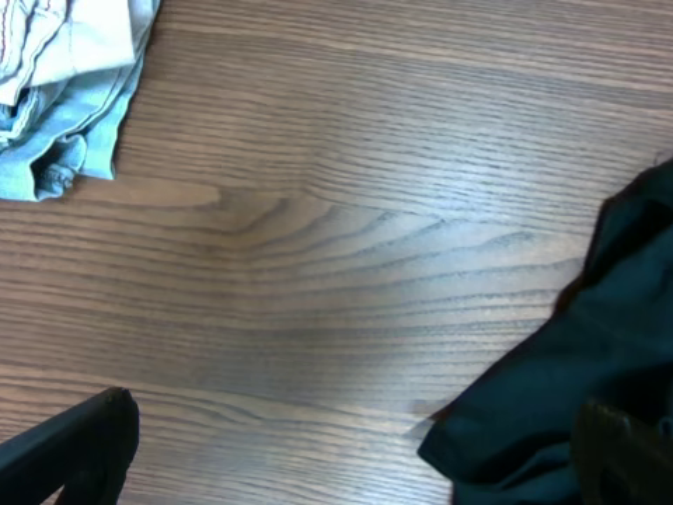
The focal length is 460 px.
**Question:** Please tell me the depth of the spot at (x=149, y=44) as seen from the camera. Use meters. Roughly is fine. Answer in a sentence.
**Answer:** The z-distance from the camera to the spot at (x=149, y=44) is 0.27 meters.

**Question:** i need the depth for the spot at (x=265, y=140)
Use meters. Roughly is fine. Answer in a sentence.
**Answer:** The z-distance from the camera to the spot at (x=265, y=140) is 0.27 meters.

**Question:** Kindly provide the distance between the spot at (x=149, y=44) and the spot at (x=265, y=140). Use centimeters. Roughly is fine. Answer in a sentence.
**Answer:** The real-world distance between the spot at (x=149, y=44) and the spot at (x=265, y=140) is approximately 9 centimeters.

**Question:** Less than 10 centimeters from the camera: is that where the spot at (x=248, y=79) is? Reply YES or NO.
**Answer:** NO

